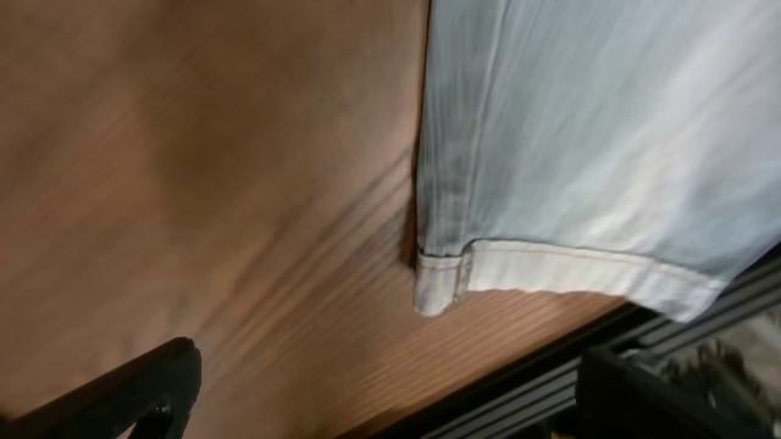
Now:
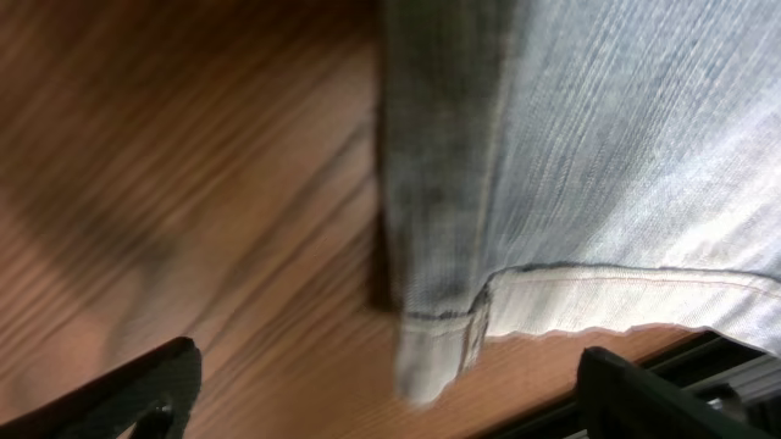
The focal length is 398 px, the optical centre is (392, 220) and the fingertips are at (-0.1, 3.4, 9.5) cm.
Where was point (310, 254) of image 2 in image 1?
[370, 222]
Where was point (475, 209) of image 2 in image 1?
[464, 193]
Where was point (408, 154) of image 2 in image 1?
[430, 163]
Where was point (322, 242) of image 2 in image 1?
[379, 214]
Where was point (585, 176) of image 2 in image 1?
[524, 182]
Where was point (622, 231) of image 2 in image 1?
[552, 219]
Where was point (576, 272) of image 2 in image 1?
[526, 246]
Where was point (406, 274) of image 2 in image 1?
[426, 230]
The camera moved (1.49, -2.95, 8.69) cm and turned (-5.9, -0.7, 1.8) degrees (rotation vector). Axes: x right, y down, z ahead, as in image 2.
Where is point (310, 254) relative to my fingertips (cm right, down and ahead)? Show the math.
Match in image 1: (370, 222)
Lens distortion: small
With the camera's turn undone = (370, 222) rotated by (5.9, 0.7, -1.8) degrees = (374, 182)
Shift in y = 182 - 254 = -72 px
Pixels from centre = 182 - 220 = -38 px
Depth = (focal length * move down - pixels from centre * move ahead) / shift = (398 * (-2.95) - (-38) * 8.69) / (-72) = (-1174.1 - (-330.22)) / (-72) = -843.88 / (-72) = 11.7 cm
Right of the camera = (x - centre x) * depth / focal length = (310 - 392) * 11.7 / 398 = -2.4 cm
Down from the camera = (y - centre y) * depth / focal length = (254 - 220) * 11.7 / 398 = 1.0 cm
From the fingertips = (right, down, depth) - fingertips = (-2.4, 1.0, 11.7) - (-0.1, 3.4, 9.5) = (-2.3, -2.4, 2.2) cm
Would the fingertips close on that exact spot? no
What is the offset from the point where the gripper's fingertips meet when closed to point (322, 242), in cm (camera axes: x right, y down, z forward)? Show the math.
Match in image 1: (379, 214)
Lens distortion: small
With the camera's turn undone = (379, 214) rotated by (5.9, 0.7, -1.8) degrees = (383, 173)
Shift in y = 173 - 242 = -69 px
Pixels from centre = 173 - 220 = -47 px
Depth = (focal length * move down - pixels from centre * move ahead) / shift = (398 * (-2.95) - (-47) * 8.69) / (-69) = (-1174.1 - (-408.43)) / (-69) = -765.67 / (-69) = 11.1 cm
Right of the camera = (x - centre x) * depth / focal length = (322 - 392) * 11.1 / 398 = -2.0 cm
Down from the camera = (y - centre y) * depth / focal length = (242 - 220) * 11.1 / 398 = 0.6 cm
From the fingertips = (right, down, depth) - fingertips = (-2.0, 0.6, 11.1) - (-0.1, 3.4, 9.5) = (-1.9, -2.8, 1.6) cm
Would the fingertips close on that exact spot? no
